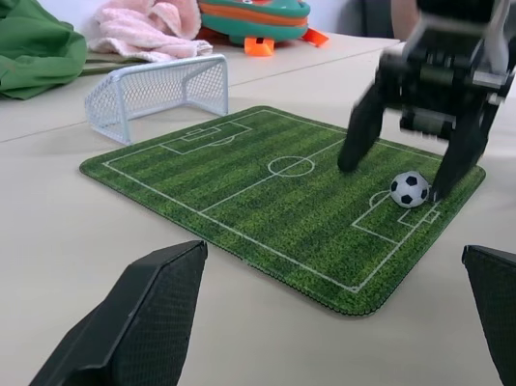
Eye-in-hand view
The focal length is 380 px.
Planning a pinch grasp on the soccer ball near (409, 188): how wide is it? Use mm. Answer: 23 mm wide.
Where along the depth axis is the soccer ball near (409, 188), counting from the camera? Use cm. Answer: The depth is 23.9 cm.
